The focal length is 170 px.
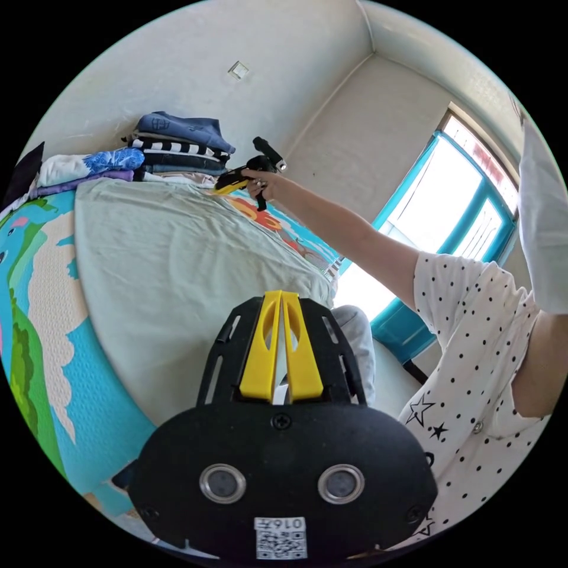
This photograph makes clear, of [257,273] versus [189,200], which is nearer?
[257,273]

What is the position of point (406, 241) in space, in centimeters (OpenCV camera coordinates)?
(164.5, -65.3, 191.4)

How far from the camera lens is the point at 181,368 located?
148 mm

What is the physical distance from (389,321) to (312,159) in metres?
2.58

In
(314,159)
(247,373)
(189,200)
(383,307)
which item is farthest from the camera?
(383,307)

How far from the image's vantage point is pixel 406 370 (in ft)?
7.17

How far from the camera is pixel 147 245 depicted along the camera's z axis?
23.7cm

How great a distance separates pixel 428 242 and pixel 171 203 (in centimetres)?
272.4

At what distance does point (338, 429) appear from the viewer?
42 millimetres

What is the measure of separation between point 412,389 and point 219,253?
9.935 ft

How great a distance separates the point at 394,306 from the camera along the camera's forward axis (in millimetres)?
2166

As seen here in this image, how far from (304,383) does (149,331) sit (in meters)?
0.19

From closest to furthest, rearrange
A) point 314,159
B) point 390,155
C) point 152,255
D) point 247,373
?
point 247,373, point 152,255, point 390,155, point 314,159

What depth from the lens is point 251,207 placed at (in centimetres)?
77.7

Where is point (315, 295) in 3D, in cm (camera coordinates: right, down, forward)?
(7.5, 1.8, 44.3)

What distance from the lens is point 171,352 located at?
5.96 inches

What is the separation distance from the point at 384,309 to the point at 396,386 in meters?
1.13

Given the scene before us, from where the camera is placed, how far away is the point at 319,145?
171.0cm

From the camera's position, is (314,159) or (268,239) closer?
(268,239)

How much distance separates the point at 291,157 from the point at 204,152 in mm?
1830

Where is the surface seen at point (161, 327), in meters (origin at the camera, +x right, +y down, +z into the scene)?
(-0.154, 0.047, 0.165)

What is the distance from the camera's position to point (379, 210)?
5.752 ft

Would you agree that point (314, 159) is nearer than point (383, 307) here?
Yes
